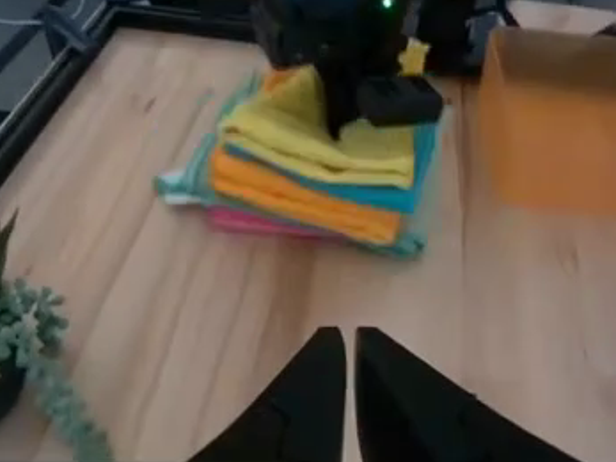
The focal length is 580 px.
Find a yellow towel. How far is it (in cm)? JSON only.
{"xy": [274, 123], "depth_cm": 41.8}
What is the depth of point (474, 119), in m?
0.571
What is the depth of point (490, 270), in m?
0.450
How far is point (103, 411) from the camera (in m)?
0.363
